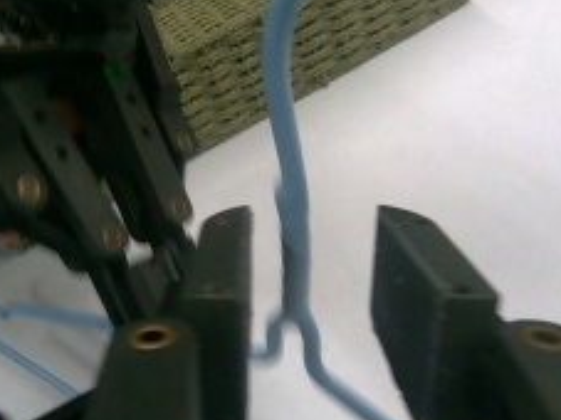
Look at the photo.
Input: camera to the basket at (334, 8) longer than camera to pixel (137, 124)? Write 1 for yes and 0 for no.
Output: 1
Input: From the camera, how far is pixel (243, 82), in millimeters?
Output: It's about 353 millimeters away.
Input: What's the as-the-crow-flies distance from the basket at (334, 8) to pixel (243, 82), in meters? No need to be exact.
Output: Straight line: 0.08 meters.
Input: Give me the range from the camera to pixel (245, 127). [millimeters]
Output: It's 370 millimeters away.
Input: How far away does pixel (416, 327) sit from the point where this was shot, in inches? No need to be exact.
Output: Around 3 inches.
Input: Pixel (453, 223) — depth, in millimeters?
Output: Roughly 288 millimeters.
